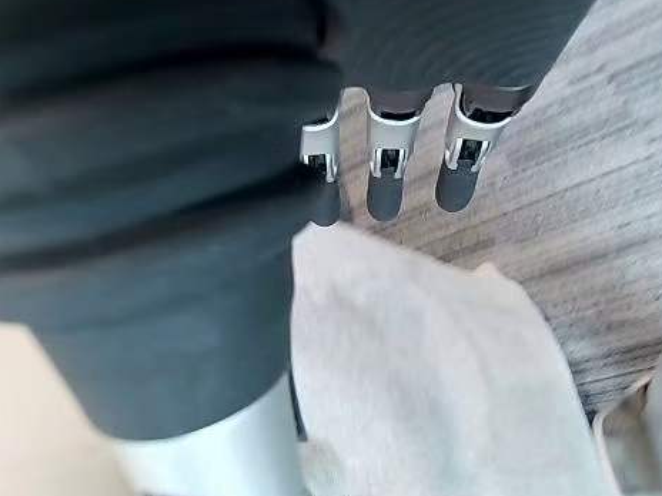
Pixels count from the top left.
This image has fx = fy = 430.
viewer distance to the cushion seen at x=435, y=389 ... 25.5 cm
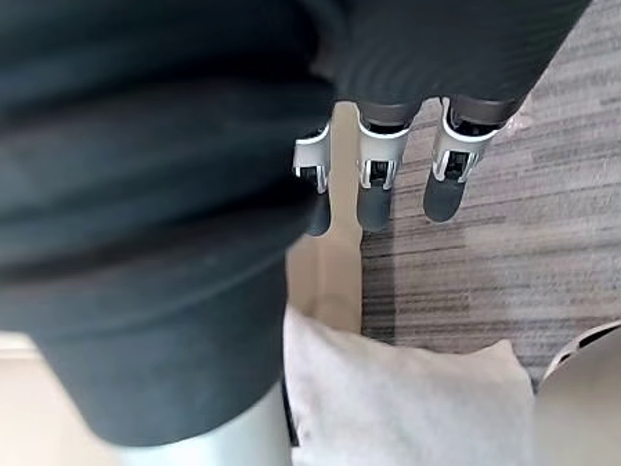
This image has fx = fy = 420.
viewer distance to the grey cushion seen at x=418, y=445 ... 30.5 cm
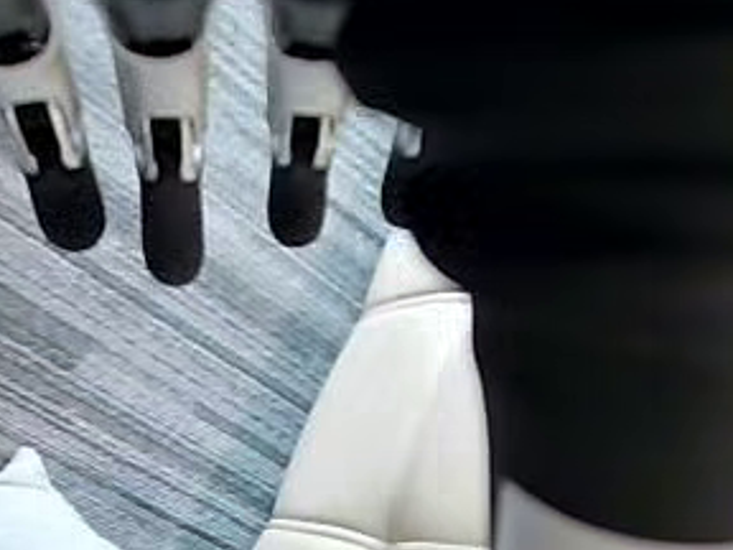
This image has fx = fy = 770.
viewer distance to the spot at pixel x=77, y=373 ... 59.4 cm
